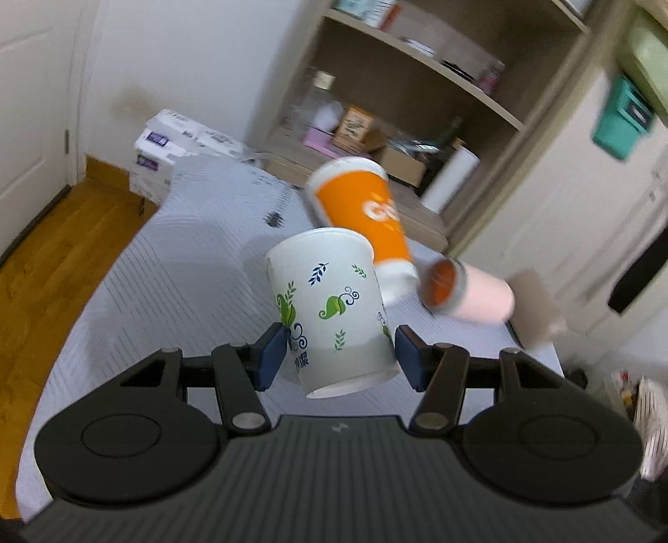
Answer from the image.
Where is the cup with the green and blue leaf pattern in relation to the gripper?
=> It is between the gripper's two black fingers.
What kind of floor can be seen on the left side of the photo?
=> It is a brown floor that looks like wood.
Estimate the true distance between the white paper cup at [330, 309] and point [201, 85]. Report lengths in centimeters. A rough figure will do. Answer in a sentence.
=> It comes to 104 cm.
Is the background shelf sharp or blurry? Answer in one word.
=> Blurry
